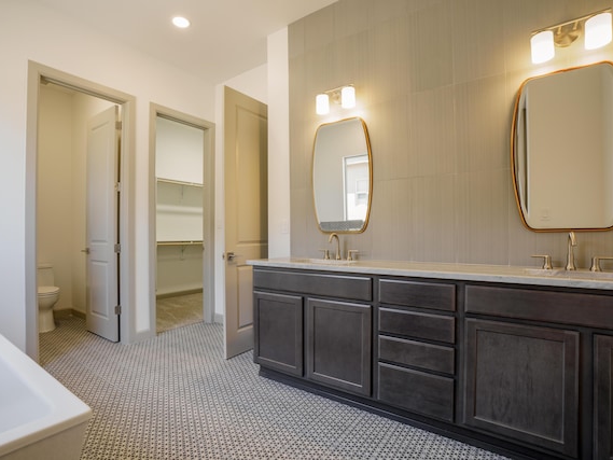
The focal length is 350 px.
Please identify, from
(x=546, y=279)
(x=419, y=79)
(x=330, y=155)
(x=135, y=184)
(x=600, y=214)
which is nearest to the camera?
(x=546, y=279)

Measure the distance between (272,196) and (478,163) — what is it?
1765 mm

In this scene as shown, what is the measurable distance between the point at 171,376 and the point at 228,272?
91 centimetres

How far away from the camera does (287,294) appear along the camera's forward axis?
2.39 m

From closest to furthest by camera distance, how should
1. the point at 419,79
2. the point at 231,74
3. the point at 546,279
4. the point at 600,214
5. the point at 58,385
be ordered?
the point at 58,385, the point at 546,279, the point at 600,214, the point at 419,79, the point at 231,74

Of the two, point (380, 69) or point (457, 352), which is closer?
point (457, 352)

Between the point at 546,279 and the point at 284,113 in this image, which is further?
the point at 284,113

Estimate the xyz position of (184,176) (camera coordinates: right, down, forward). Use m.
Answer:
(-2.05, -0.91, 5.78)

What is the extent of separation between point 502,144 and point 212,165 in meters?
3.04

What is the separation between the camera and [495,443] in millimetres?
1696

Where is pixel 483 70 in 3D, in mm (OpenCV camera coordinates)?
(1098, -993, 2158)

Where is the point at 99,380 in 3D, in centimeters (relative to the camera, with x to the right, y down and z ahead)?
(-151, 110, 251)

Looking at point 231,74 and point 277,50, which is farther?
point 231,74

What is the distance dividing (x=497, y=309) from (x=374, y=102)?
170 centimetres

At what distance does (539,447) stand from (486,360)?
407 mm

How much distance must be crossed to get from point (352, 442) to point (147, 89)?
3.59 meters

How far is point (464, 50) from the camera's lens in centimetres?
222

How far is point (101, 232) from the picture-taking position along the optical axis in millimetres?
3525

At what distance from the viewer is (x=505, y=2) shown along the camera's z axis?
2.09m

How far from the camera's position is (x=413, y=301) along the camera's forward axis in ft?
6.16

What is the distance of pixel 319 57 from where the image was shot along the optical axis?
2.91 meters

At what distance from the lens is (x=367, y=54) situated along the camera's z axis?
104 inches

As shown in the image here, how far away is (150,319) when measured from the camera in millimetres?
3522
